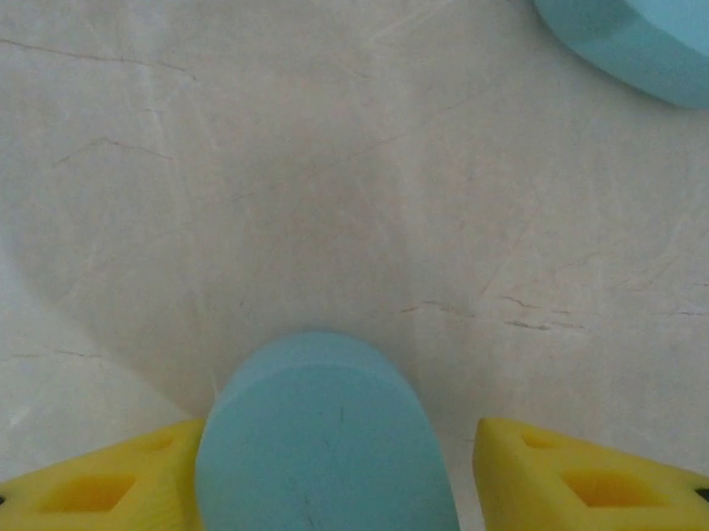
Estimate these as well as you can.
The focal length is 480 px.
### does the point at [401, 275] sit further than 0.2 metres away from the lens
no

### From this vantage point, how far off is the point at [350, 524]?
0.070 metres

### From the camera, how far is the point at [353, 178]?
0.093 metres

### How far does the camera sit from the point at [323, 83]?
0.089 metres

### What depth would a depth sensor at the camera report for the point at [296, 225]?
0.093 metres

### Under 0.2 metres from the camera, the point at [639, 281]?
yes

